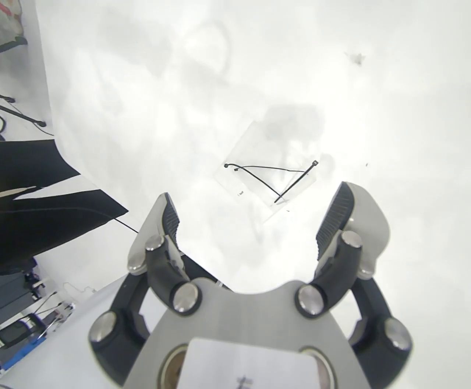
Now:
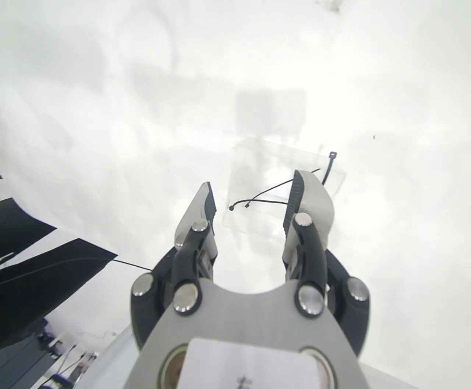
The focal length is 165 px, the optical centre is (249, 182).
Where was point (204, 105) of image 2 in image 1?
[238, 107]
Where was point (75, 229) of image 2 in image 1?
[99, 180]
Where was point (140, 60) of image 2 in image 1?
[197, 60]
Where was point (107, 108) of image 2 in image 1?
[160, 89]
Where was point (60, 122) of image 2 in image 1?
[117, 90]
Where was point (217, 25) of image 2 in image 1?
[266, 50]
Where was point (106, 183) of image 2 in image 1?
[139, 149]
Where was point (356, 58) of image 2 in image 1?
[365, 102]
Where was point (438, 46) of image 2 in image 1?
[430, 109]
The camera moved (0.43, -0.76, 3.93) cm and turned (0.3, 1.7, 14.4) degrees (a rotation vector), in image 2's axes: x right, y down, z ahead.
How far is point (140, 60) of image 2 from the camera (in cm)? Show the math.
Match in image 1: (197, 60)
Lens distortion: small
With the camera's turn undone = (197, 60) rotated by (-0.3, -1.7, -14.4) degrees = (163, 77)
Parallax in x = 163 - 140 = 23 px
Pixels from centre = 163 - 249 = -86 px
Depth = (focal length * move right - pixels from centre * move ahead) / parallax = (165 * 0.43 - (-86) * 3.93) / 23 = (70.95 - (-337.98)) / 23 = 408.93 / 23 = 17.8 cm
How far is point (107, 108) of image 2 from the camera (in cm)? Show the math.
Match in image 1: (160, 89)
Lens distortion: small
With the camera's turn undone = (160, 89) rotated by (-0.3, -1.7, -14.4) degrees = (133, 114)
Parallax in x = 133 - 107 = 26 px
Pixels from centre = 133 - 249 = -116 px
Depth = (focal length * move right - pixels from centre * move ahead) / parallax = (165 * 0.43 - (-116) * 3.93) / 26 = (70.95 - (-455.88)) / 26 = 526.83 / 26 = 20.3 cm
